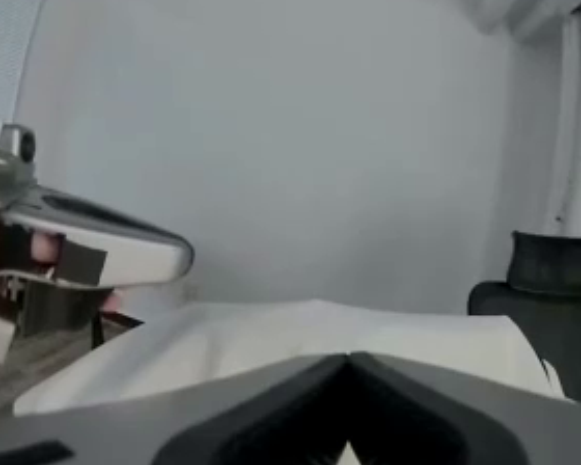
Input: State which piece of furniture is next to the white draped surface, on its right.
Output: A black chair with a headrest is next to the white draped surface.
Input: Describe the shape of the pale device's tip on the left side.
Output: It is elongated with a smoothly rounded end.
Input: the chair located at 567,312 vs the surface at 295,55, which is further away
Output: the surface at 295,55
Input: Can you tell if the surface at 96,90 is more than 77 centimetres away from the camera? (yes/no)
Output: yes
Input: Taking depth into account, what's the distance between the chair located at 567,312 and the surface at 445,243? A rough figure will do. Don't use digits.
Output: eighty-five centimetres
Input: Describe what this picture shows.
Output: A white draped surface stands in front of a plain grey wall, with a black chair on the right, a hand-held or mechanical device with fingers visible behind it on the left, and dark gripper parts along the bottom.
